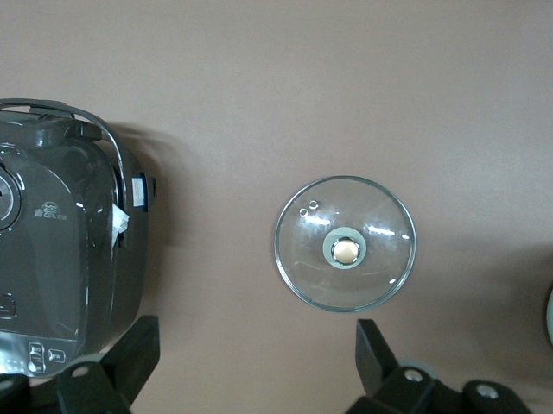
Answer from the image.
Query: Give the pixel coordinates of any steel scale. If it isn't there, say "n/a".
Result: n/a
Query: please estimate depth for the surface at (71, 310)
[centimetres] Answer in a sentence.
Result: The camera is 43.1 cm from the surface at (71, 310).
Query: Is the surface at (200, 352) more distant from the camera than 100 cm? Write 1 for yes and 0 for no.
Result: 0
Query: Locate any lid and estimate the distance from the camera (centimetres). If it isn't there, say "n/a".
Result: (346, 241), 52.8 cm
